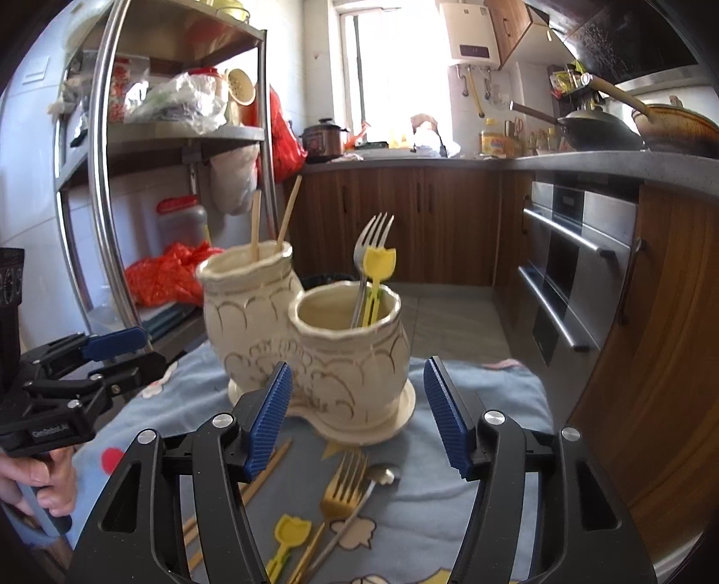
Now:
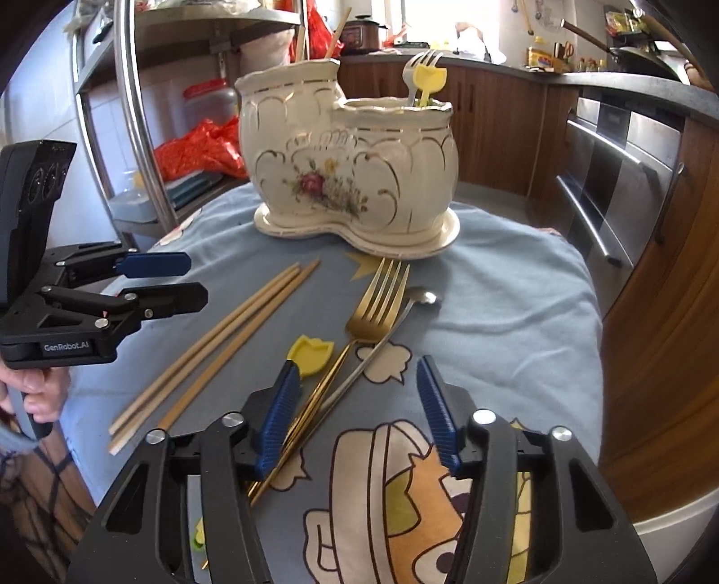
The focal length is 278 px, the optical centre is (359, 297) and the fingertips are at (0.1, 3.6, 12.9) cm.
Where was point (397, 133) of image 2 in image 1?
[347, 354]
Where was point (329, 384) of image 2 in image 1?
[311, 553]
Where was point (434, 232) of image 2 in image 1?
[391, 411]
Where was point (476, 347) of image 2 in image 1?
[430, 513]
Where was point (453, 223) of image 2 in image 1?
[409, 397]
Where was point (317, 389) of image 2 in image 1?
[302, 558]
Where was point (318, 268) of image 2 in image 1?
[291, 449]
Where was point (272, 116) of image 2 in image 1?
[234, 323]
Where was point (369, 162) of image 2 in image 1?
[324, 380]
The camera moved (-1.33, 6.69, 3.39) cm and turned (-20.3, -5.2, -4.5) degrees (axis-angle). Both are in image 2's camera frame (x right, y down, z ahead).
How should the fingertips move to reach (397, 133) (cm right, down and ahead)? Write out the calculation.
Same point in image 1: (347, 354)
Lens distortion: too large to triangulate
Depth ≈ 13.6 cm
Right of the camera ≈ 2.1 cm
Down from the camera ≈ -9.3 cm
From the fingertips = (right, down, depth) - fingertips = (2.1, -9.3, 13.6) - (0.1, 3.6, 12.9) = (2.0, -12.9, 0.7) cm
Would closing now pinch that exact spot? no
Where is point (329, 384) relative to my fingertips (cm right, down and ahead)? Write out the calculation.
Same point in image 1: (311, 553)
Lens distortion: too large to triangulate
Depth ≈ 14.0 cm
Right of the camera ≈ -1.6 cm
Down from the camera ≈ 4.6 cm
From the fingertips = (right, down, depth) - fingertips = (-1.6, 4.6, 14.0) - (0.1, 3.6, 12.9) = (-1.7, 1.0, 1.1) cm
Would closing now pinch that exact spot? maybe
